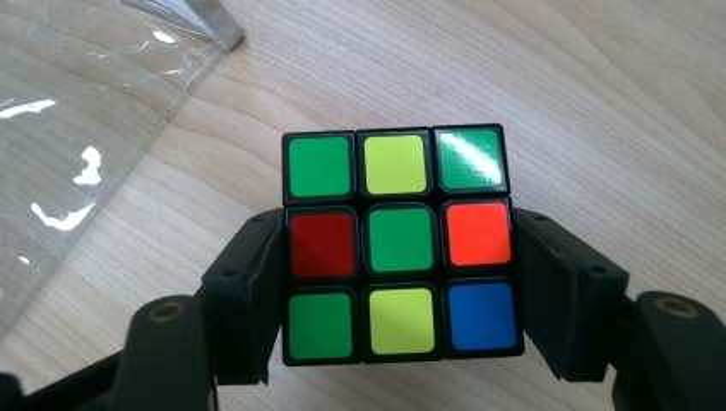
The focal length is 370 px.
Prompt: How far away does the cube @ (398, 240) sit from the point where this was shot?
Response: 3.5 inches.

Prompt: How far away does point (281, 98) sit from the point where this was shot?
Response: 6.0 inches.

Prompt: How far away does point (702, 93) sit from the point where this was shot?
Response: 5.9 inches.

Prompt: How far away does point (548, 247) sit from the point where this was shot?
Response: 3.0 inches.

